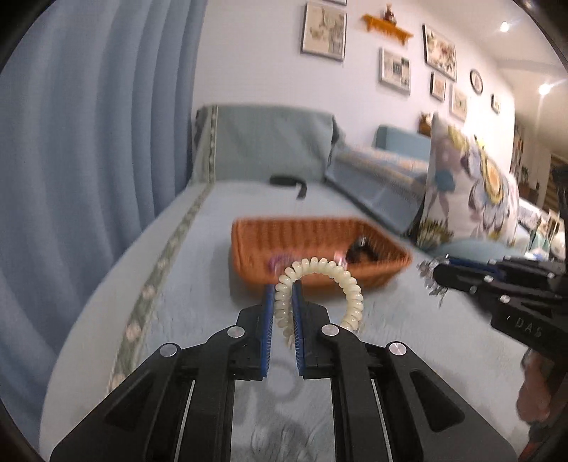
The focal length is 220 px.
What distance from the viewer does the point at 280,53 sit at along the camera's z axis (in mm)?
1026

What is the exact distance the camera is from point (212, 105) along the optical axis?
102.1 cm

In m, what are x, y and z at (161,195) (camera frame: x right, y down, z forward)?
(-0.489, -0.157, 0.770)

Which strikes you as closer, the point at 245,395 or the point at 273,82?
the point at 245,395

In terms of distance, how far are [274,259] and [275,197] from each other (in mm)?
511

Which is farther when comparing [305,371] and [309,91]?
[309,91]

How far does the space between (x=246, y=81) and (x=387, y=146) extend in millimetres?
1008

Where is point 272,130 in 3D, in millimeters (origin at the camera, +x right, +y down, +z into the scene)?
(-64, -574, 1101)

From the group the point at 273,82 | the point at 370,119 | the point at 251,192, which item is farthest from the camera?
the point at 370,119

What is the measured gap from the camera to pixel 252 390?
0.18 m

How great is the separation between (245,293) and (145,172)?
58.5 centimetres

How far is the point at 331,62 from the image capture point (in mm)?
1089

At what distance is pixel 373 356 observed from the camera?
0.222ft

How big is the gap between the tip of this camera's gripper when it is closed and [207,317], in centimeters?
18.5

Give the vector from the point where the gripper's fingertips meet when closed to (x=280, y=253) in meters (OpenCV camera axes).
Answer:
(-0.006, 0.000, 0.276)

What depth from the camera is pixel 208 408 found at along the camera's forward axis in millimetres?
41

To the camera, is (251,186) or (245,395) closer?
(245,395)

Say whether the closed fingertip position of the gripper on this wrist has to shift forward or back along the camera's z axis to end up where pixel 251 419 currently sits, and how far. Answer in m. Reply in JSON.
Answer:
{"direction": "forward", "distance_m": 0.019}

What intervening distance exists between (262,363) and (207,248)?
0.40 meters

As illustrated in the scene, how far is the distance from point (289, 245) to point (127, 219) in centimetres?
48.2

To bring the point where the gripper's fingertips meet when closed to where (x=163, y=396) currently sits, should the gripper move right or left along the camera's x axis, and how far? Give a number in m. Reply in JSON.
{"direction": "left", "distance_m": 0.035}

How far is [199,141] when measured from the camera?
1.04m

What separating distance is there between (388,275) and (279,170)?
945 mm

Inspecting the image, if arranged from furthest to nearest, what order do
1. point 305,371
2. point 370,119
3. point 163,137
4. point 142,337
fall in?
point 370,119 → point 163,137 → point 142,337 → point 305,371

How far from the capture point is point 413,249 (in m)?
0.52

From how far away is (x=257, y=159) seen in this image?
1.12 m

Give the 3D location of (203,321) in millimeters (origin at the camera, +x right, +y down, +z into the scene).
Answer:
(-106, 113, 258)
